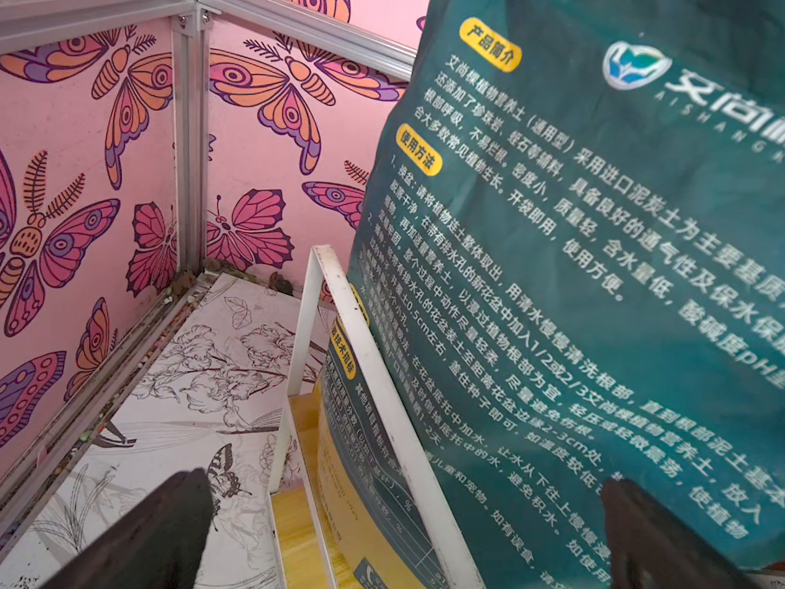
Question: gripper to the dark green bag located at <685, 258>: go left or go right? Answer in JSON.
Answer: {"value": "right"}

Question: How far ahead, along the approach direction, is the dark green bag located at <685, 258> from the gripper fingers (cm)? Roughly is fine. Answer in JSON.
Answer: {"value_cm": 4}

